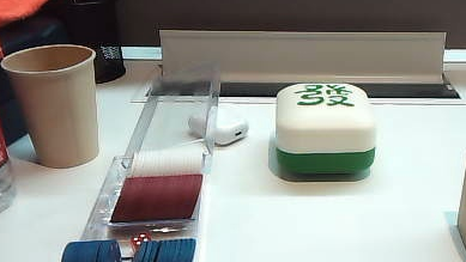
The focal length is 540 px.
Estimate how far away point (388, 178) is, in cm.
47.8
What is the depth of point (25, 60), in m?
0.47
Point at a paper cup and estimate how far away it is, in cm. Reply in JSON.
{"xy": [50, 75], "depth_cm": 43.9}
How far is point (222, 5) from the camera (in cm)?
71.9
